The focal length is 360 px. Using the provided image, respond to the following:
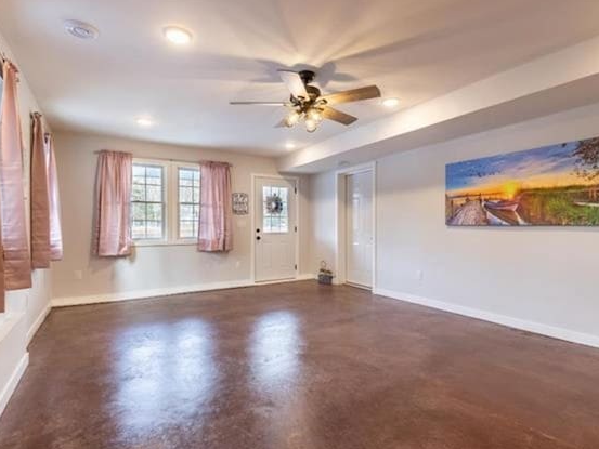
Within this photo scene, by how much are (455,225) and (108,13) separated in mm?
4364

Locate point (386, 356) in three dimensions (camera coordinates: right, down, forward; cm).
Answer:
(80, 122, 331)

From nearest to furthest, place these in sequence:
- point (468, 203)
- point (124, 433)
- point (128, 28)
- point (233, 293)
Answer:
1. point (124, 433)
2. point (128, 28)
3. point (468, 203)
4. point (233, 293)

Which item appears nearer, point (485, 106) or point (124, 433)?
point (124, 433)

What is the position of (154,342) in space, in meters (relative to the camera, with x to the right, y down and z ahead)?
(-1.50, 1.23, 3.77)

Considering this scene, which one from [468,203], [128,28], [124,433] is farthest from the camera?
[468,203]

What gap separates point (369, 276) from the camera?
6.50m

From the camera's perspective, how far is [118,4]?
2287 millimetres

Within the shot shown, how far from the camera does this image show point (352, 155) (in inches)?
221

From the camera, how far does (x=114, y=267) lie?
5753 millimetres

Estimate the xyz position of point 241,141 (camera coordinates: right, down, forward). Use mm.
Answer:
(-943, -1351, 5854)

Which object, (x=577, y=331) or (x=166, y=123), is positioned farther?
(x=166, y=123)

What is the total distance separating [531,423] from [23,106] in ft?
15.8

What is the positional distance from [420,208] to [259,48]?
3.46 meters

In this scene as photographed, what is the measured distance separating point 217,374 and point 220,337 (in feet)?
3.23

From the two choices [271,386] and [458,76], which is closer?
[271,386]

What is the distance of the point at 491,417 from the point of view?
227 cm

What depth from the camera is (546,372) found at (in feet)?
9.55

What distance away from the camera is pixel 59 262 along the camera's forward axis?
17.9 ft

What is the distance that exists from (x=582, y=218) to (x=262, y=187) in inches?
205

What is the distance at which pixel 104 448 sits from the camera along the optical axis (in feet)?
6.61

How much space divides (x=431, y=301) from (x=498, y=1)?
12.8 feet

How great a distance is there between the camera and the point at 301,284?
23.5 ft
